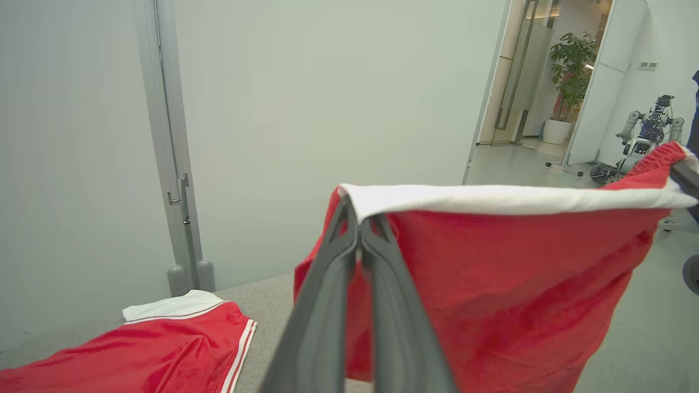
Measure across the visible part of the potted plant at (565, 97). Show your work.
Real size ≈ 158.1 cm
Edge pixels: (558, 143), (576, 36)
Size in the image = √((576 − 558)² + (143 − 36)²) = 109 px
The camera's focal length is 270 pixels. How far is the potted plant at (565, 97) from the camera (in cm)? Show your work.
Depth = focal length × real size ÷ size in the image = 270 × 158.1 ÷ 109 = 391.6 cm
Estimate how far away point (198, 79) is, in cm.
56.0
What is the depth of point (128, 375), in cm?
28.3
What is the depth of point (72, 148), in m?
0.50
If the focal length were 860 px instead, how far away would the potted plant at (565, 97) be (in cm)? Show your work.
Depth = focal length × real size ÷ size in the image = 860 × 158.1 ÷ 109 = 1247.4 cm
